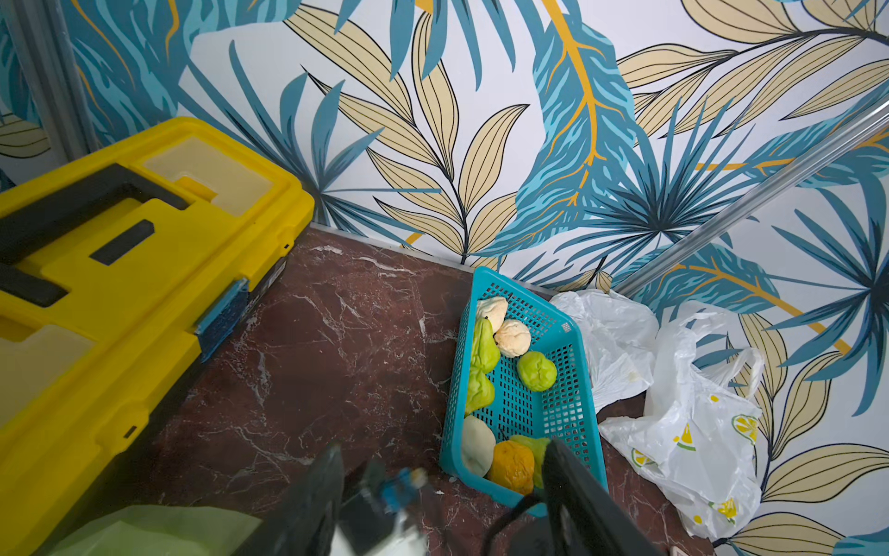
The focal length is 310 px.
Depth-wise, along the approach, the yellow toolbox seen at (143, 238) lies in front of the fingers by 7.1 in.
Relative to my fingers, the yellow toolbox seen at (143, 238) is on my left.
